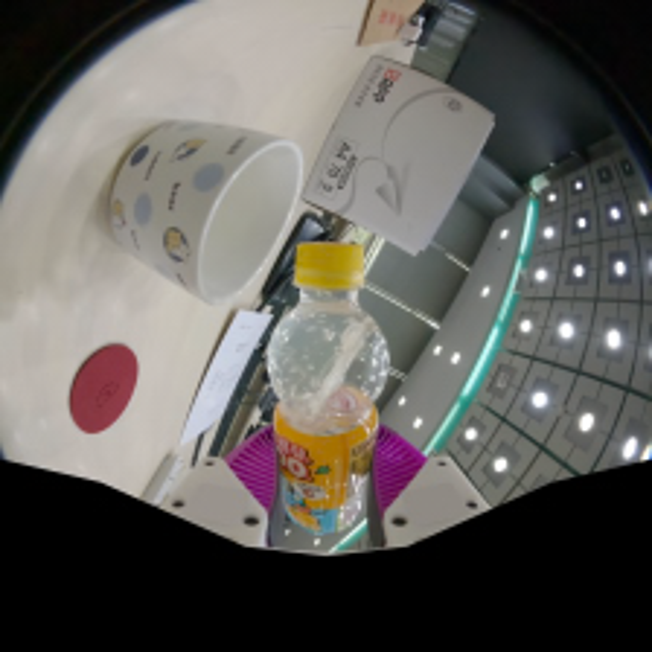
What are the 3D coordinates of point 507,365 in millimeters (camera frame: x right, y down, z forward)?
(2202, 486, 2475)

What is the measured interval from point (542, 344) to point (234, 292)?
3.000 metres

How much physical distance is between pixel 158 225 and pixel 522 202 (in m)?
5.340

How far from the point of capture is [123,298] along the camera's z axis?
0.136 meters

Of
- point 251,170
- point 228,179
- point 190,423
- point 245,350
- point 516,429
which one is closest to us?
point 228,179

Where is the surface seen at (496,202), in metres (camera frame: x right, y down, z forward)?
(3.351, -2.425, 3.715)

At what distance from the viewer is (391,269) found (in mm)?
4957

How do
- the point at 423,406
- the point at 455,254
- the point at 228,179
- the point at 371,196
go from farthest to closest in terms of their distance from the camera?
the point at 455,254 > the point at 423,406 > the point at 371,196 > the point at 228,179

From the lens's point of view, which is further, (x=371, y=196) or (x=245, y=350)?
(x=245, y=350)

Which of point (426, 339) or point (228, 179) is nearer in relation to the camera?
point (228, 179)

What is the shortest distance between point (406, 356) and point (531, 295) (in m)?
3.249

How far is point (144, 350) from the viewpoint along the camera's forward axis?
0.188 metres

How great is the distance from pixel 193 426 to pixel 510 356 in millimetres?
3255

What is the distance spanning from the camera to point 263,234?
0.161 metres

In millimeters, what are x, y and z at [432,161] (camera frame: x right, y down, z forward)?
(160, -247, 300)

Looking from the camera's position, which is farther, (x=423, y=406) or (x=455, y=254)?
(x=455, y=254)

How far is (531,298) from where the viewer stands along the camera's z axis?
2.484 meters

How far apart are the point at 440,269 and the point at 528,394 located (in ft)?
11.508

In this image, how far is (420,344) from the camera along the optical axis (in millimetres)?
5317

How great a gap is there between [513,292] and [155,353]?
13.371ft

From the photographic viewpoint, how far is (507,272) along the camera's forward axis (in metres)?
3.211

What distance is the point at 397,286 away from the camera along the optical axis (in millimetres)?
5038

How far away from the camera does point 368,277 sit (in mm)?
5060
